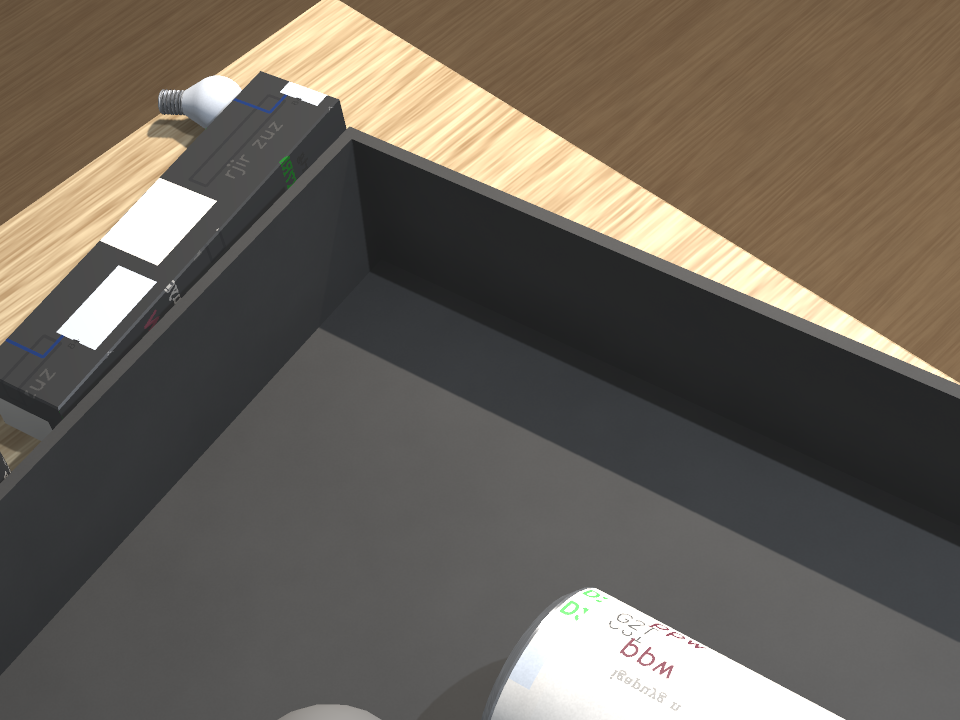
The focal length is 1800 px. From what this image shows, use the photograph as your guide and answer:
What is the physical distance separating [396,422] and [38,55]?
129.5 centimetres

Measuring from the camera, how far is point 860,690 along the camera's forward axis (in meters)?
0.621

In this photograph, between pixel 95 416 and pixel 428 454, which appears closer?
pixel 95 416

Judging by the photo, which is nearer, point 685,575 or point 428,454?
point 685,575

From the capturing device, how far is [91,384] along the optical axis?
71.2cm

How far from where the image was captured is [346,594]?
26.40 inches

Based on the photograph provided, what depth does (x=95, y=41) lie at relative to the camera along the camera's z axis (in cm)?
189.4

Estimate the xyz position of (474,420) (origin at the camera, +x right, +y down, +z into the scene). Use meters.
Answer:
(-0.002, 0.024, 0.714)

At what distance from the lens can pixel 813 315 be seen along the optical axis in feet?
2.397

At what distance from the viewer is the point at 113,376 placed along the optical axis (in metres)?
0.656

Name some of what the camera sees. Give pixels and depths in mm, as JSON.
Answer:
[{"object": "bulb", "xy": [200, 99], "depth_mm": 824}]

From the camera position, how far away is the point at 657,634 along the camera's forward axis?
1.866 feet

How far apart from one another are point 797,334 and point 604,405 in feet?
0.339

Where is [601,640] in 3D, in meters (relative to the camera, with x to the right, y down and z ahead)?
(0.038, 0.087, 0.562)

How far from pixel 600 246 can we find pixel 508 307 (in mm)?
81

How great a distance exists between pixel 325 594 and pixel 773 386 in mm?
183

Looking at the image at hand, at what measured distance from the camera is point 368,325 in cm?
75.2

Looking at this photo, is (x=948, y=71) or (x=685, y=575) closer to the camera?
(x=685, y=575)
